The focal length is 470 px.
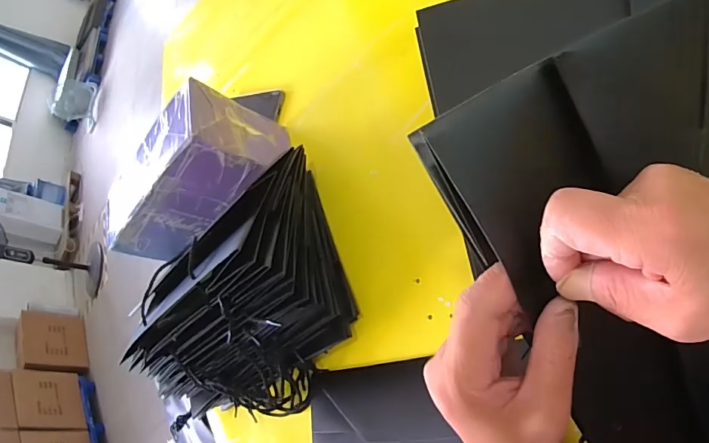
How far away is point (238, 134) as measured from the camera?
0.58 m

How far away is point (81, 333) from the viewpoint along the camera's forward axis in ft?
10.58

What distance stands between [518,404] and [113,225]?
1.994 feet

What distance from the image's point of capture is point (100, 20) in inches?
207.45

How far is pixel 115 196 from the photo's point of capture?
63.2cm

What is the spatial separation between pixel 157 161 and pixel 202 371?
26.6cm

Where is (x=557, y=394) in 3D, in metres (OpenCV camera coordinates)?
(0.087, 0.079, 0.183)

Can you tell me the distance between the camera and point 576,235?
15.0 centimetres

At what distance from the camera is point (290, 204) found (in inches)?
19.40

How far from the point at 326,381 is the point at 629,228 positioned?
1.566ft

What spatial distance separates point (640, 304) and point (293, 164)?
0.45 metres

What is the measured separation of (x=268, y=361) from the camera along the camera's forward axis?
50.6 centimetres

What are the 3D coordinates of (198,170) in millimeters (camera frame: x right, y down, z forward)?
(-202, -62, 565)

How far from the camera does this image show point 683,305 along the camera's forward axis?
0.436 feet

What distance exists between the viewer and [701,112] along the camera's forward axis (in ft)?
0.65

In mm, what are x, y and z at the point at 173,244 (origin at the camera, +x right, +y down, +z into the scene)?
(-276, 32, 659)
